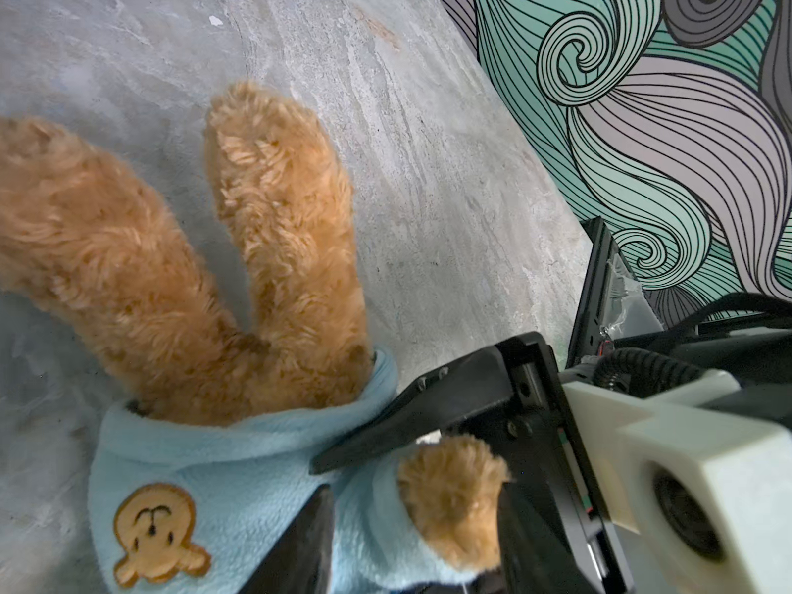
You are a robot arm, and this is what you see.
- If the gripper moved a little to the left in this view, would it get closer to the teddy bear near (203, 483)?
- yes
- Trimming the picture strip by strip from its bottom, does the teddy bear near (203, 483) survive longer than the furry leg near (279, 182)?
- no
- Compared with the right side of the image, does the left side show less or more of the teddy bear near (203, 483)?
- more
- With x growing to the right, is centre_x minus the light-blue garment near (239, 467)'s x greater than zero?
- yes
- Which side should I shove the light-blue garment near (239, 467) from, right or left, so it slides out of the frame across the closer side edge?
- right
